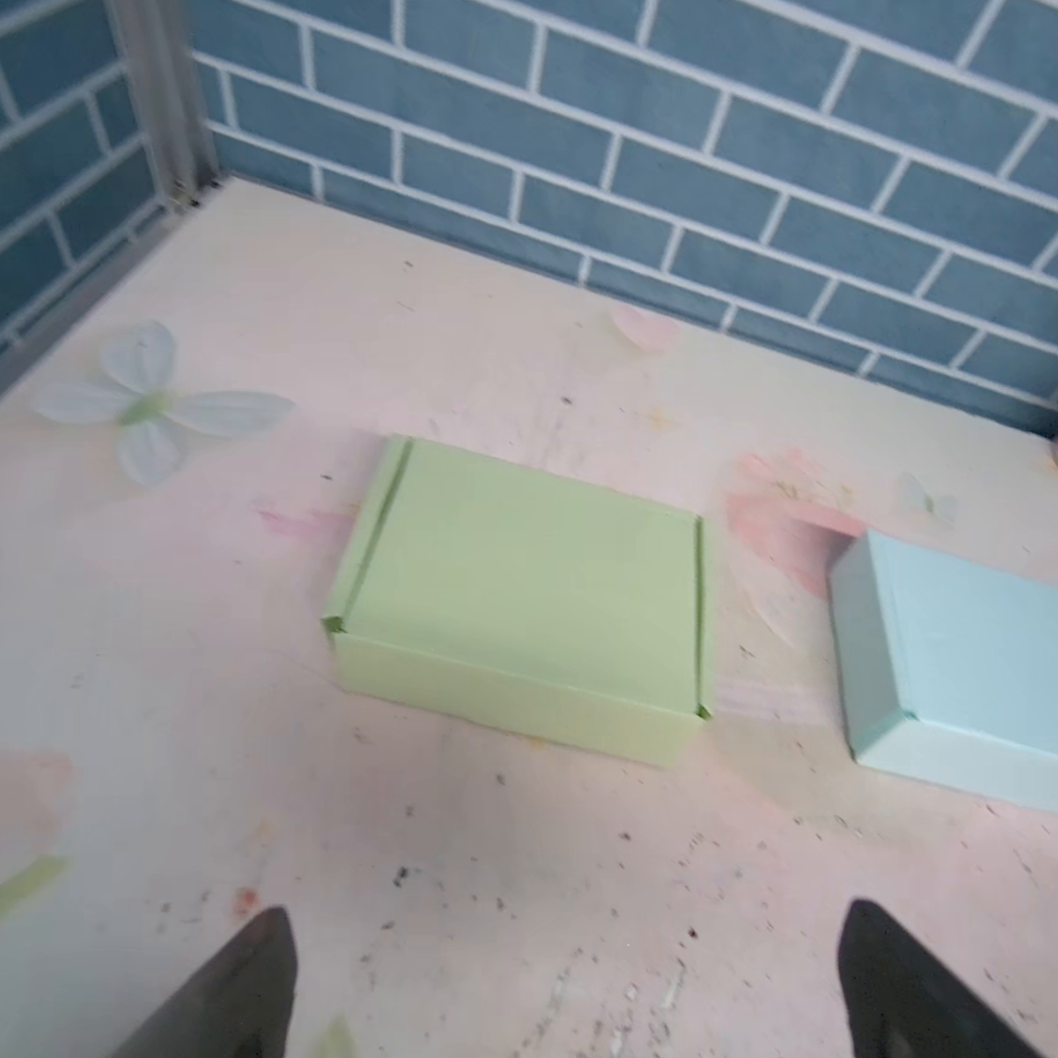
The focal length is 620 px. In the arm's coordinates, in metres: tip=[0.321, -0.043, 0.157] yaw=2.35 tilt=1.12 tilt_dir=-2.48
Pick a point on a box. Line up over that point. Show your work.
Box: at (521, 605)
Going straight down, the gripper lands at: (446, 1015)
Gap right in the picture ~ 0.013 m
Gap up in the picture ~ 0.132 m
Picture right, in the arm's axes = (cos(yaw), sin(yaw)) = (cos(2.35), sin(2.35)) = (-0.703, 0.711)
Picture up, in the arm's axes = (-sin(yaw), cos(yaw)) = (-0.711, -0.703)
Move = gap right * picture right + gap up * picture up = 0.013 * (-0.703, 0.711) + 0.132 * (-0.711, -0.703) = (-0.103, -0.084) m
Target = tip + move = (0.321, -0.043) + (-0.103, -0.084) = (0.218, -0.127) m
Length of the move = sqrt((-0.103)**2 + (-0.084)**2) = 0.133 m
Lined up before moving (within 0.02 m)? 0.133 >= 0.02, so no
